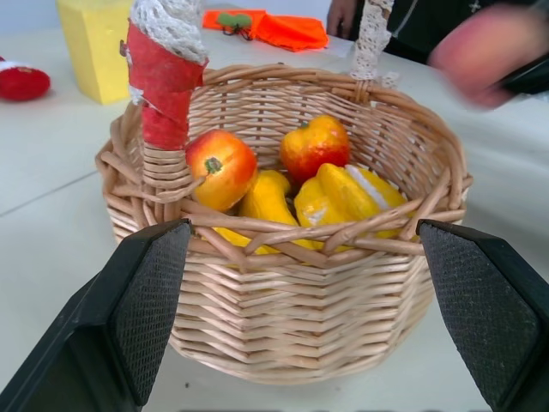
Distance of the spot at (x=142, y=140) relative to the spot at (x=426, y=111) in centimetres? No need to be exact. Don't use digits. eighteen centimetres
Depth of the spot at (x=249, y=178) from the viewer in centimetres? No need to be exact. Don't use digits. twenty-one centimetres
Compute the depth of the spot at (x=142, y=140) in camera coordinates. (in centimetres) No need to be exact. Don't use digits. eleven centimetres
